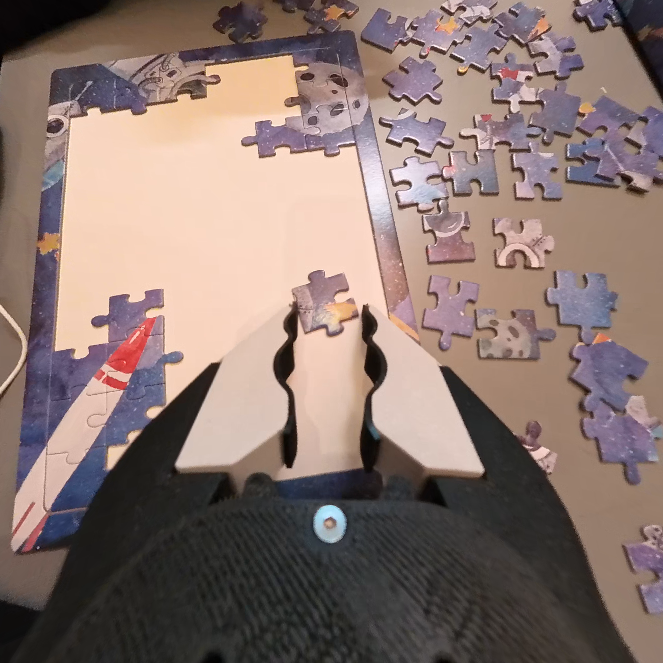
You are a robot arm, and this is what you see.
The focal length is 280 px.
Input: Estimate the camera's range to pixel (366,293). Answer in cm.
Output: 15.8 cm.
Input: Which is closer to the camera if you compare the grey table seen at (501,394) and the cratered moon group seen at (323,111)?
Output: The grey table.
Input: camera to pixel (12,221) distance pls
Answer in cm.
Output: 17.3 cm.
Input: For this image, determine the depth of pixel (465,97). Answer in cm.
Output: 18.6 cm.
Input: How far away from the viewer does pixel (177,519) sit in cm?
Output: 5.4 cm.
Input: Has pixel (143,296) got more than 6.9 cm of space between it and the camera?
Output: Yes.
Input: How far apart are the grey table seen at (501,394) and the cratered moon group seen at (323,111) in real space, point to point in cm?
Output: 20.7 cm.
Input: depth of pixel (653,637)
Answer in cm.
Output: 12.2 cm.
